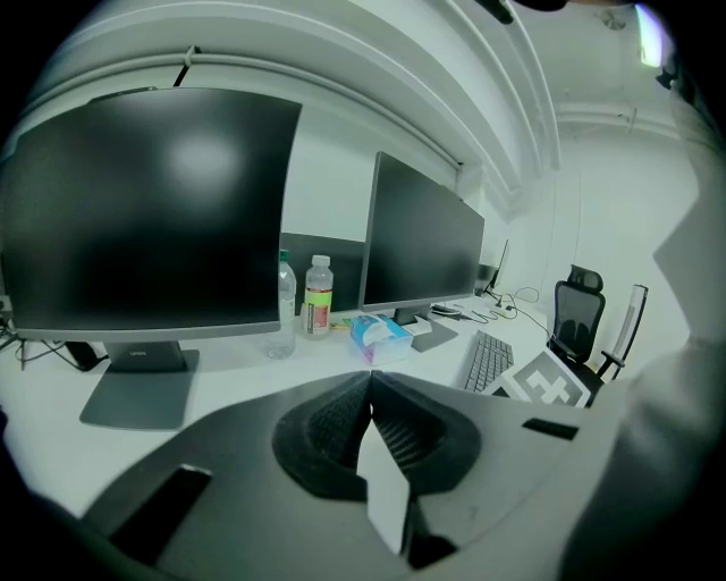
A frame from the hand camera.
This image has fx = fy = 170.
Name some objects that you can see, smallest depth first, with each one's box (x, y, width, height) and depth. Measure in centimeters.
- clear plastic bottle: [265, 250, 31, 109]; 31.3 cm
- blue tissue box: [351, 315, 62, 50]; 34.4 cm
- clear plastic bottle: [301, 255, 33, 84]; 38.0 cm
- black keyboard: [461, 331, 53, 62]; 38.2 cm
- black computer monitor: [360, 152, 124, 199]; 39.6 cm

